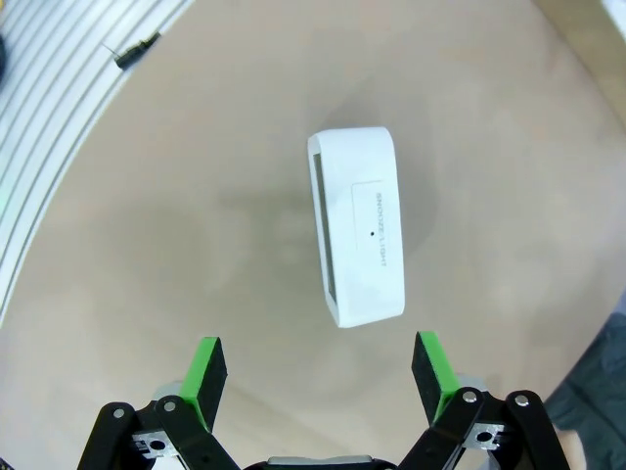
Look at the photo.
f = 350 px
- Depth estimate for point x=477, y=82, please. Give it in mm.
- Around 282 millimeters.
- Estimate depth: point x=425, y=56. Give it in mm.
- The camera is 274 millimeters from point x=425, y=56.
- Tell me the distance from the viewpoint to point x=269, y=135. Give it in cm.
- Estimated at 27.6 centimeters.
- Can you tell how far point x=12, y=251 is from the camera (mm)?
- Somewhere near 390 millimeters.
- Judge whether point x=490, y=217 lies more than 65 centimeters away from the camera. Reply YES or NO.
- NO.
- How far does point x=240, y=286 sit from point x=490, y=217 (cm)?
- They're about 23.8 centimeters apart.
